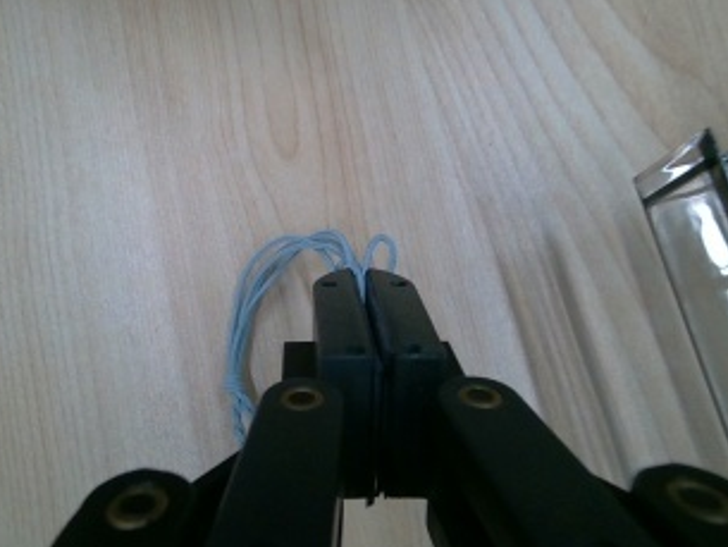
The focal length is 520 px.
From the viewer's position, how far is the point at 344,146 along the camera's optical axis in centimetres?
15.8

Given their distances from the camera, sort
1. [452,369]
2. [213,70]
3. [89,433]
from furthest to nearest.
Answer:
[213,70]
[89,433]
[452,369]

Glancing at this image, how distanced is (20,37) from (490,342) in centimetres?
17.3

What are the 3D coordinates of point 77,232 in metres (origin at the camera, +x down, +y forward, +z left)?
(-0.012, 0.146, 0.085)

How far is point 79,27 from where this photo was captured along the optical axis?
0.16 m

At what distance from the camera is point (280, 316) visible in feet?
0.48

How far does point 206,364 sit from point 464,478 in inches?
3.82

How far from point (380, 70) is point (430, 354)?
0.11 metres

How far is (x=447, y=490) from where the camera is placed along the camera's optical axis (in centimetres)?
7.0

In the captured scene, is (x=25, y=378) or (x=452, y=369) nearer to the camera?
(x=452, y=369)

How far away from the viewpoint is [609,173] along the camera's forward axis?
6.45 inches

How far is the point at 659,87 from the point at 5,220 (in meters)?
0.20

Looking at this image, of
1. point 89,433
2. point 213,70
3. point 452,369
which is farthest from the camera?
point 213,70

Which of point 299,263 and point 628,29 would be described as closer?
point 299,263

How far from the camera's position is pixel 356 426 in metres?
0.08

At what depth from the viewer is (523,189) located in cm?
16.0

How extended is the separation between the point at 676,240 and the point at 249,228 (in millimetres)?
126

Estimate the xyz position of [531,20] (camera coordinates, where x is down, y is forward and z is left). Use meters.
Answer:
(-0.081, 0.171, -0.053)

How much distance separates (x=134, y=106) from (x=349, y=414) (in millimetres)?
125

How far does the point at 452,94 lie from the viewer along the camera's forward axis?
0.16 meters

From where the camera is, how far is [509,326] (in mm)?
152

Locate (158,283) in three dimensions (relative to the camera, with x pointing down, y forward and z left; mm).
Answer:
(3, 145, 60)

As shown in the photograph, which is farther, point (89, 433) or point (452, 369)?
point (89, 433)
